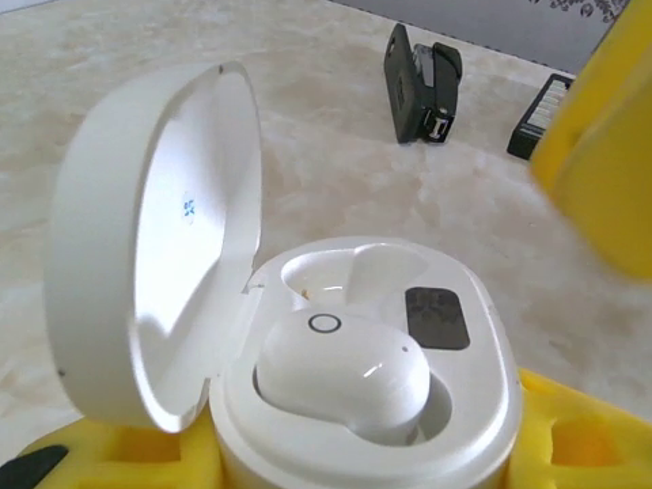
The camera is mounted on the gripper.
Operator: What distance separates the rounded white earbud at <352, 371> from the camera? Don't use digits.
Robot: six centimetres
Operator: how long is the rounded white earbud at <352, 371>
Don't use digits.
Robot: two centimetres
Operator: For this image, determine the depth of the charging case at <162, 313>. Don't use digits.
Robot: seven centimetres
